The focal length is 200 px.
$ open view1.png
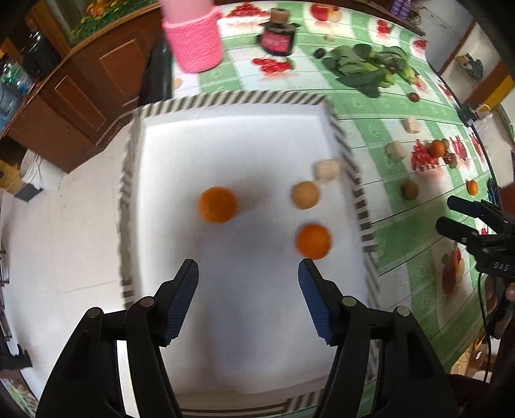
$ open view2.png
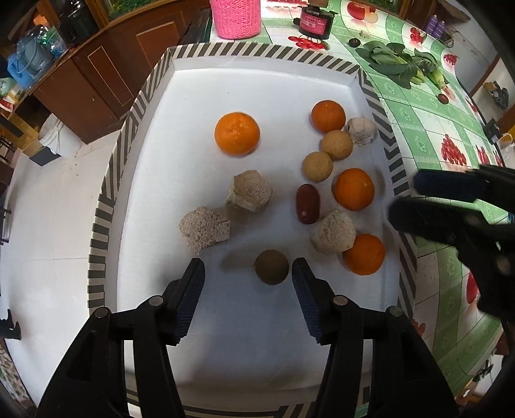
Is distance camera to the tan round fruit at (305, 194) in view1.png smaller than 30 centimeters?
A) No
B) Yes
B
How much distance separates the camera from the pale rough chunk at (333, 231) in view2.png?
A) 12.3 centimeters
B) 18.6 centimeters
A
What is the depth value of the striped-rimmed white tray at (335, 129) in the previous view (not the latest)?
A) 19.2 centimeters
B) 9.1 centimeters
A
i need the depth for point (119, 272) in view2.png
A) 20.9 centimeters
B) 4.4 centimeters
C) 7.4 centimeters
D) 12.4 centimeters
D
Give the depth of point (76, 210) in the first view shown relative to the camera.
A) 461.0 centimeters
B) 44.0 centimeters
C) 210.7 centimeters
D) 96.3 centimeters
D
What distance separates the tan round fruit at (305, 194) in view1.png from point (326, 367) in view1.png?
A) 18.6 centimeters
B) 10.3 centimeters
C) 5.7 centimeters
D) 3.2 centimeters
A
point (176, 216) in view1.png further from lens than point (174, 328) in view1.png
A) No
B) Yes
B
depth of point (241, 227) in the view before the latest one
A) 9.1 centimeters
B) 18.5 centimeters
B
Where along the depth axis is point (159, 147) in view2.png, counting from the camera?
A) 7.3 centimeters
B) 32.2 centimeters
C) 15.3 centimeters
C
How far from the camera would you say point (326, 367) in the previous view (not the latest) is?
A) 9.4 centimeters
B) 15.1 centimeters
B
